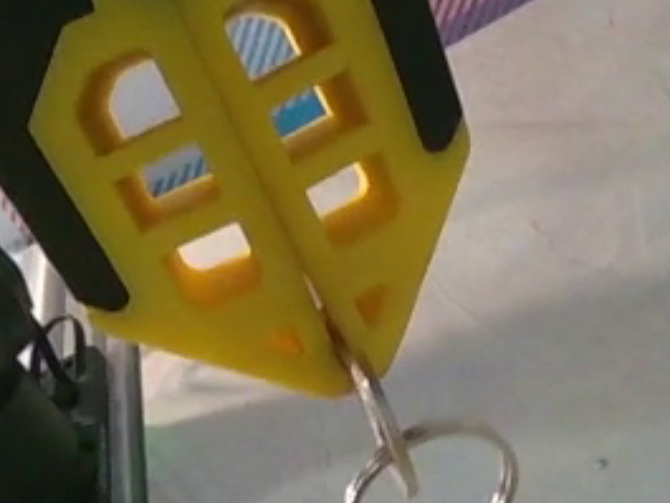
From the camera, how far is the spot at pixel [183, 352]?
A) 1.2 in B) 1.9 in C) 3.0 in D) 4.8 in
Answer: D
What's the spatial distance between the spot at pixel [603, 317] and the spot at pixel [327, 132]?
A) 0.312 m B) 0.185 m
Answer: A
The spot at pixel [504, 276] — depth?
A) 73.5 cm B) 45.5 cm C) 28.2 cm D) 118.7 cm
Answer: B
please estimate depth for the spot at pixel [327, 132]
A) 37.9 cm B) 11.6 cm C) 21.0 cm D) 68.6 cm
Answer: B
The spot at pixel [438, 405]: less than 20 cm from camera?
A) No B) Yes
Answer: A
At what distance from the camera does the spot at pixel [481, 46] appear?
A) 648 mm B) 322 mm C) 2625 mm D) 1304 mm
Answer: A
